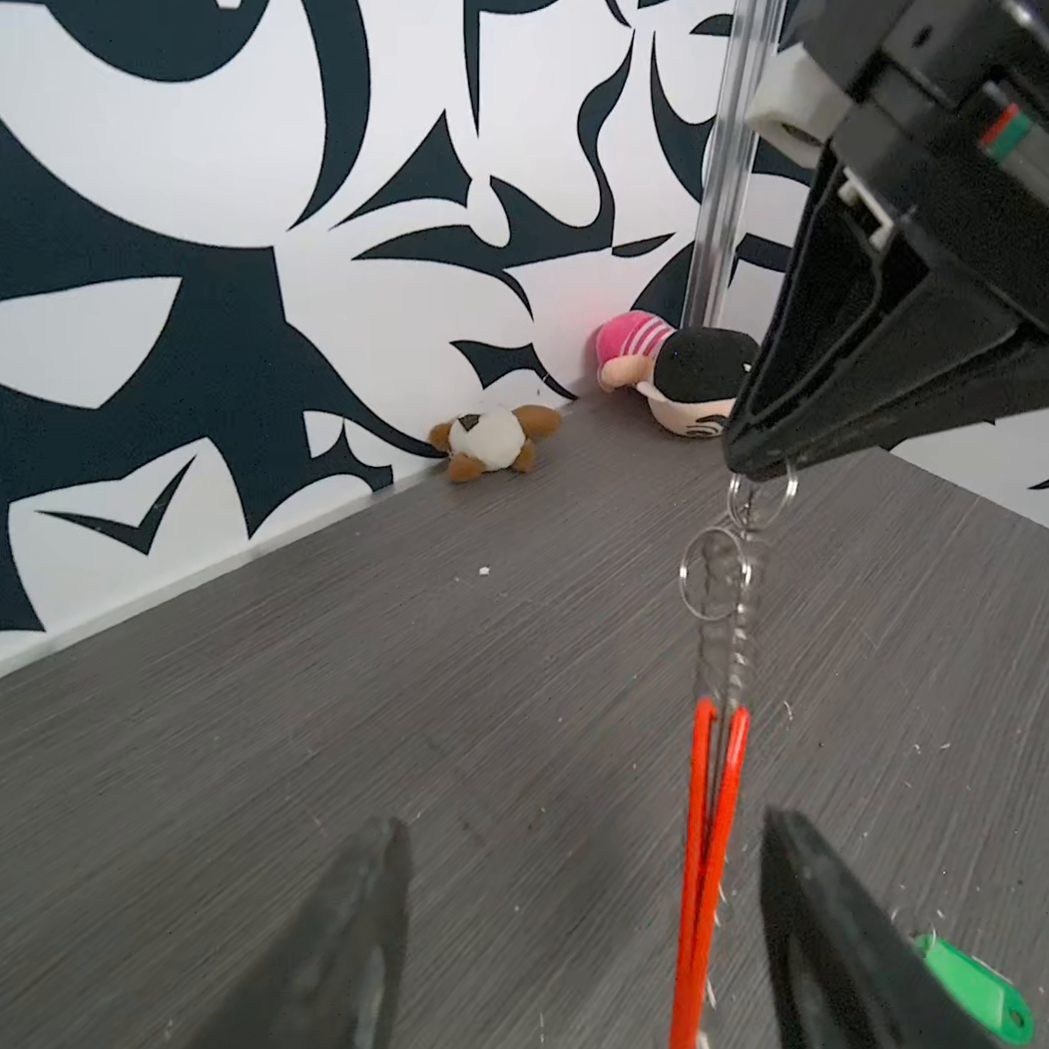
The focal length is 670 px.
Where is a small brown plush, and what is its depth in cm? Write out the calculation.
Position in the image: (486, 442)
Edge pixels: (441, 451), (549, 435)
Span in pixels = √((549 - 441)² + (451 - 435)²) = 109 px
Real span ≈ 9.1 cm
Distance = focal length × real span / span in pixels = 670 × 9.1 / 109 = 55.9 cm
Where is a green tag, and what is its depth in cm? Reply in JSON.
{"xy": [991, 991], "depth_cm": 28.8}
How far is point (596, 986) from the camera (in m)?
0.277
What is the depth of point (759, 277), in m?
0.754
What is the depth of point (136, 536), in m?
0.426
